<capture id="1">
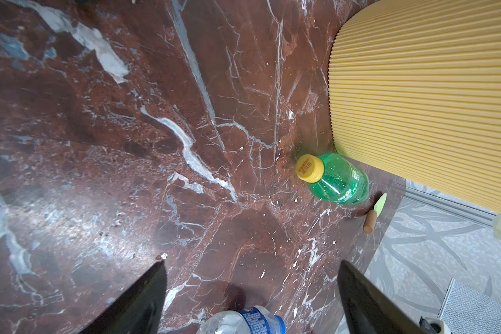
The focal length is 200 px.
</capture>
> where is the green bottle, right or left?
right
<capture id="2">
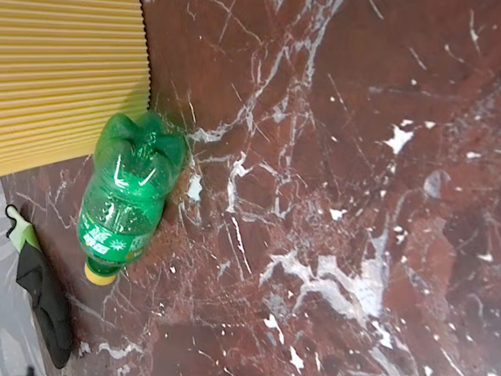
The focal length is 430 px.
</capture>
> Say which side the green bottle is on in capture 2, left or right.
left
